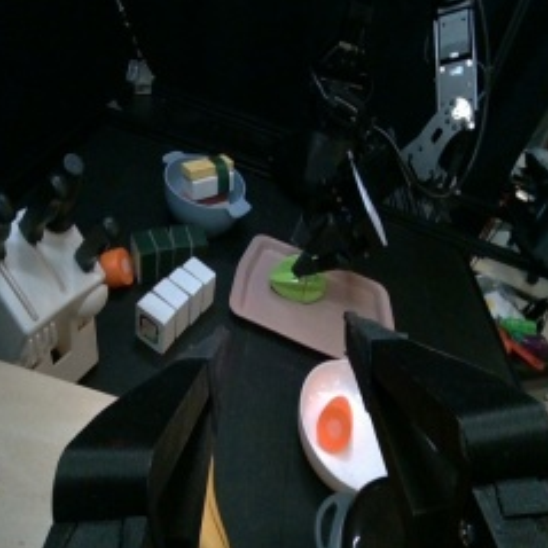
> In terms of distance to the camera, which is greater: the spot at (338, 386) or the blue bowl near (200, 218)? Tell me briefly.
The blue bowl near (200, 218) is the more distant one.
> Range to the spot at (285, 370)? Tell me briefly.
That's 40.8 cm.
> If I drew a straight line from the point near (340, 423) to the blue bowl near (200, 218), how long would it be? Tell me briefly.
Somewhere around 28.0 cm.
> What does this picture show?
It shows a dark tabletop with toy-like food pieces, bowls, a pink tray and a knife block, seen past the black jaws of a gripper, with another robot arm reaching over the tray.
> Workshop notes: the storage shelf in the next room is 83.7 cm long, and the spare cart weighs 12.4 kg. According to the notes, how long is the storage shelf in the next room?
The storage shelf is 83.7 cm long.
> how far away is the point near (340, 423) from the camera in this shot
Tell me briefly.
Somewhere near 35.4 cm.
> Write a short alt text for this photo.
Robot grippers over a dark table set with toy-like food, bowls and a pink tray.
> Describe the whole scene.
Two black gripper jaws frame a dark table holding a pink tray with a green item on it, a blue bowl with block-like food pieces, and a pale bowl with an orange piece inside. A white knife block with black-handled knives stands on the left, near a row of white blocks and a dark green one. Another robot arm reaches in from above, and the background is mostly dark.
